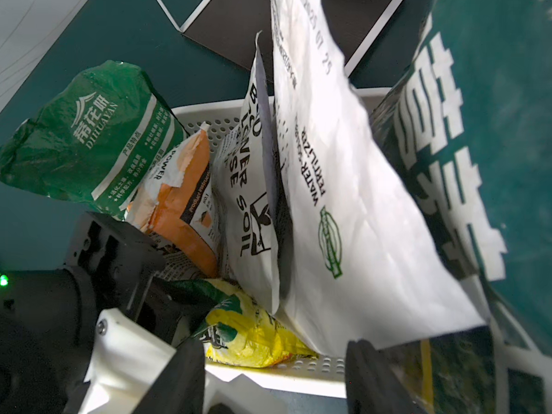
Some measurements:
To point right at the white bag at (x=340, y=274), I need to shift 0.028 metres to the right and 0.004 metres up.
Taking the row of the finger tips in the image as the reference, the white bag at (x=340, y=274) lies above it.
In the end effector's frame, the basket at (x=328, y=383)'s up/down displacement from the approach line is 0.154 metres down.
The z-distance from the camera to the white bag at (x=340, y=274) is 0.122 metres.
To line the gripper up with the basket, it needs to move 0.048 metres to the right.
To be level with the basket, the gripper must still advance 0.093 metres.
